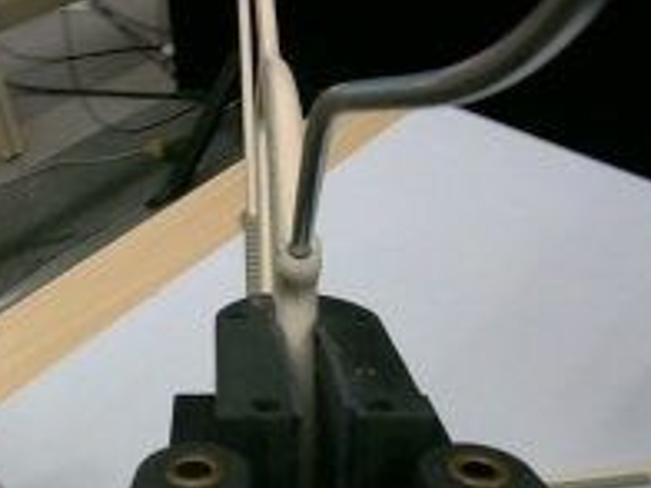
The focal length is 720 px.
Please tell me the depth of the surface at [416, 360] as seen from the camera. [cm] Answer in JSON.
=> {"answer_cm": 52.8}
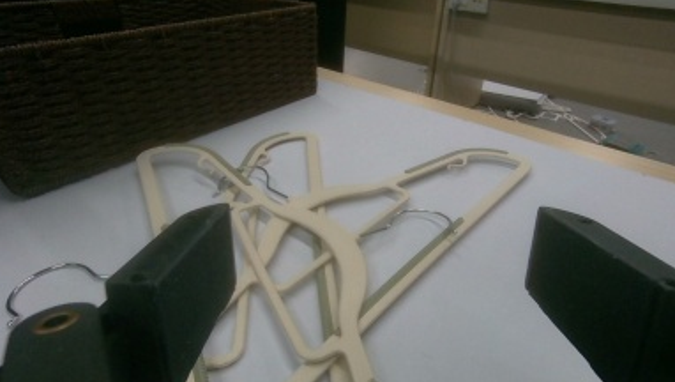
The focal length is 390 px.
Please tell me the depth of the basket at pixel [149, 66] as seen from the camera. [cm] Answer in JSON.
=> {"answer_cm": 37.7}
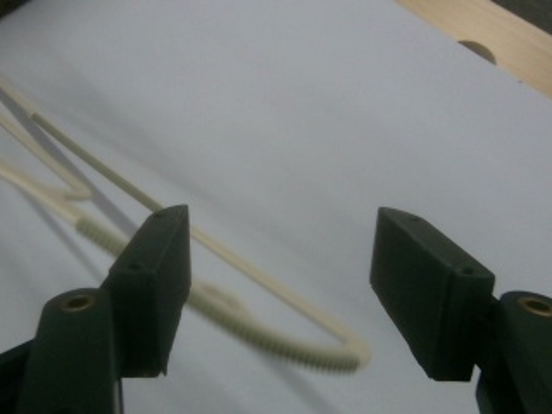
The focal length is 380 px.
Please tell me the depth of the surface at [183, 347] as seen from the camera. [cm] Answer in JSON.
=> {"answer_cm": 25.1}
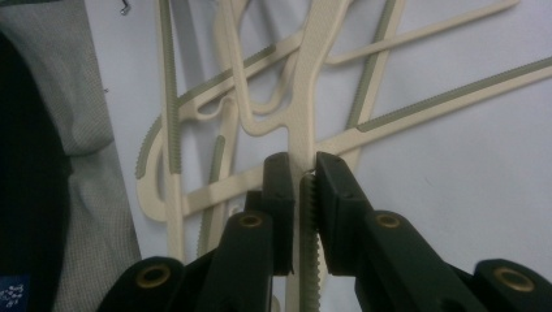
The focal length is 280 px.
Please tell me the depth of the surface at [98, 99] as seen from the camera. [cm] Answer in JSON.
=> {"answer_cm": 23.8}
